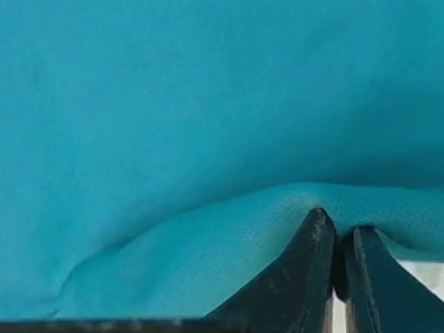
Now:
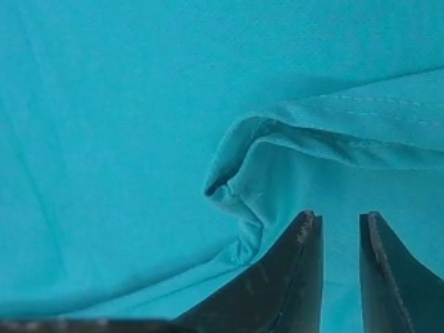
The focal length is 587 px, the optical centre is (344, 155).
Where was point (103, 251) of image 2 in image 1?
out of view
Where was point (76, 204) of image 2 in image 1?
out of view
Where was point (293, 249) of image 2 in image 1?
on the gripper
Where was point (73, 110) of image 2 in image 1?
out of view
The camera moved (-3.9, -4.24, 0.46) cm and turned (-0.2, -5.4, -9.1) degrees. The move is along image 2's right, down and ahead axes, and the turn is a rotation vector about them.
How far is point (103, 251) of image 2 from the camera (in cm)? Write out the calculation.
Same point in image 1: out of view, so can't triangulate
Estimated depth ≈ 24.8 cm
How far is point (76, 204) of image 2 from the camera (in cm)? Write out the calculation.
Same point in image 1: out of view, so can't triangulate
Estimated depth ≈ 24.5 cm
